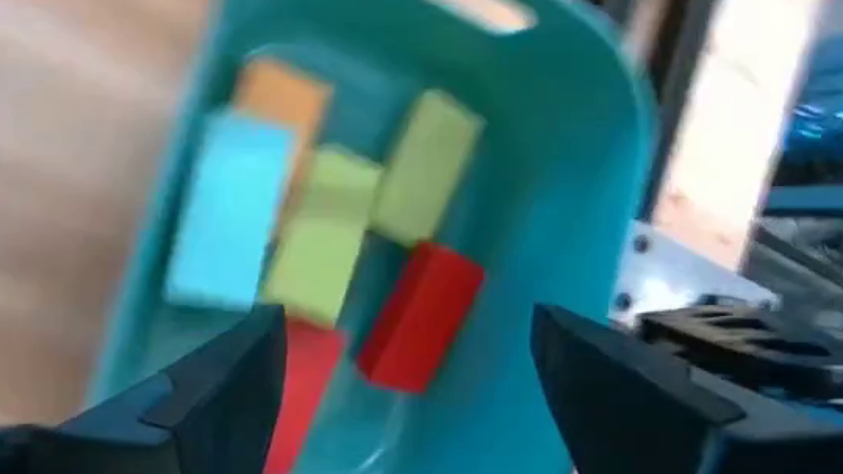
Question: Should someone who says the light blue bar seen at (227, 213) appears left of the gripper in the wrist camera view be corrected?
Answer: no

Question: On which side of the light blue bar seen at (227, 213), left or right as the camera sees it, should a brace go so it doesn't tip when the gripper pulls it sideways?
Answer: right

